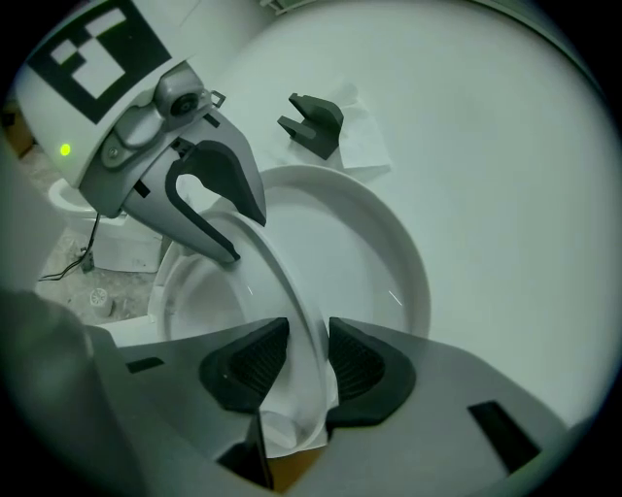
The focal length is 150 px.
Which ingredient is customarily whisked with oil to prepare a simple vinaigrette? Vinegar
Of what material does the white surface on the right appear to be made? It appears to be made of a smooth, painted or laminated material.
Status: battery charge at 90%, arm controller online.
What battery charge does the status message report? The battery charge is reported as 90%.
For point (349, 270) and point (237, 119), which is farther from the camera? point (237, 119)
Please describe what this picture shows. A gripper's jaws hold a white dish upright above a round white dish on a pale surface, while a second grey gripper reaches in from the upper left.
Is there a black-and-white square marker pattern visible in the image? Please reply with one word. Yes
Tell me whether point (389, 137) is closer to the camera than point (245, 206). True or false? false
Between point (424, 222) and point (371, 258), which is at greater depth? point (424, 222)
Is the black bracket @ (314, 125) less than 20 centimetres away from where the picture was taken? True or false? false
